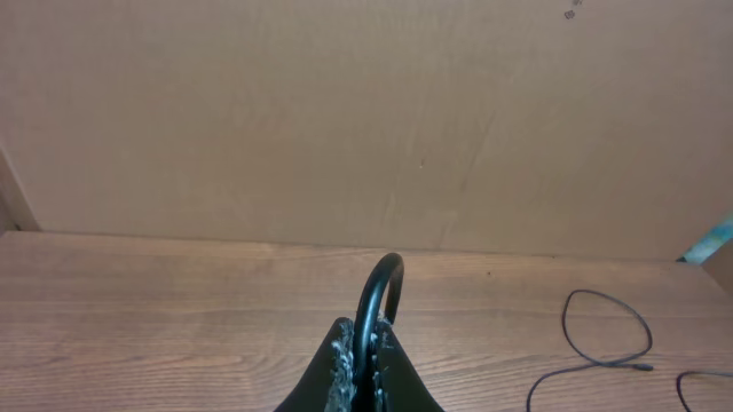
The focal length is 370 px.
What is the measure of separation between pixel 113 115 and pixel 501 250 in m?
0.824

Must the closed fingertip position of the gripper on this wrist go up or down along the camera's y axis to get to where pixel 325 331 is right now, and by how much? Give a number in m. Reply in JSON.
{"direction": "down", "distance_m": 0.188}

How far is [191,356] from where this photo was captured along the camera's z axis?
588 millimetres

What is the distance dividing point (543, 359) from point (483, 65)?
1.776ft

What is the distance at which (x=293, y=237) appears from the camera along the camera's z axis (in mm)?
798

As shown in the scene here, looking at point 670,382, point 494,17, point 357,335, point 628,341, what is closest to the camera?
point 357,335

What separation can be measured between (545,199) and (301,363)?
594mm

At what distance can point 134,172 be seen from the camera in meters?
0.658

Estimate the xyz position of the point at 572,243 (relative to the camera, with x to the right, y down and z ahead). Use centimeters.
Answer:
(49.7, 8.9, 90.0)

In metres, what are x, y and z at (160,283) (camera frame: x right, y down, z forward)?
(-0.379, 0.140, 0.677)

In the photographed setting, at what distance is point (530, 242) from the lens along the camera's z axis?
2.896 ft

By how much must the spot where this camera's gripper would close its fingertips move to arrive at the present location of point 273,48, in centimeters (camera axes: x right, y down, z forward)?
(-13.9, -26.8, 45.3)

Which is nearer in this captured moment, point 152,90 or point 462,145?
point 152,90

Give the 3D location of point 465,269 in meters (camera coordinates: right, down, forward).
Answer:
(0.219, 0.141, 0.835)

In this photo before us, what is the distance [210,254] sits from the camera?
746mm

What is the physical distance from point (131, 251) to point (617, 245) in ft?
3.633

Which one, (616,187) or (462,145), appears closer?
(462,145)

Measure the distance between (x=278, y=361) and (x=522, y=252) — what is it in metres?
0.618

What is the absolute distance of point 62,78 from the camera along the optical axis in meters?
0.547

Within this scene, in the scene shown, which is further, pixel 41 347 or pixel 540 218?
pixel 540 218

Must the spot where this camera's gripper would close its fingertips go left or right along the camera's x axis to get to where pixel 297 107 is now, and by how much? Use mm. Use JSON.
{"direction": "left", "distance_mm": 115}

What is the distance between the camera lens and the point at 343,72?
1.908 ft

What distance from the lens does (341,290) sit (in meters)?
0.736

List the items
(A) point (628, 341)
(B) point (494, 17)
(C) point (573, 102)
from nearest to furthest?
1. (B) point (494, 17)
2. (C) point (573, 102)
3. (A) point (628, 341)

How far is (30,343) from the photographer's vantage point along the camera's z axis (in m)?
0.560

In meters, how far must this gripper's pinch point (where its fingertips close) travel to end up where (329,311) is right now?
0.623

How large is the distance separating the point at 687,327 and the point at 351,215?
0.782 metres
